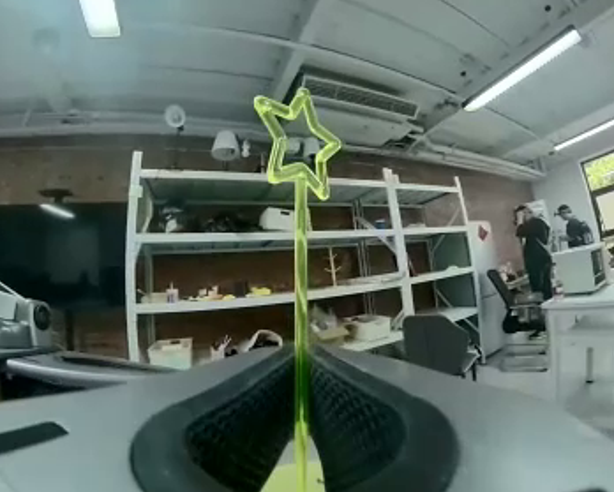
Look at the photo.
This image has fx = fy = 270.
How far back from the lens is pixel (x=101, y=221)?
about 1.63 meters
What's the z-distance of pixel (x=214, y=191) from the camera?
about 2.08 meters
From the camera, how far is pixel (x=486, y=297)?
about 2.83 meters
Give the depth of pixel (x=438, y=196) relative to the camera.
about 2.99 meters
How far is pixel (x=466, y=223) from where the picture was taken?
about 2.75 meters
At what distance from the camera does pixel (x=494, y=314) appear?
about 2.88 meters
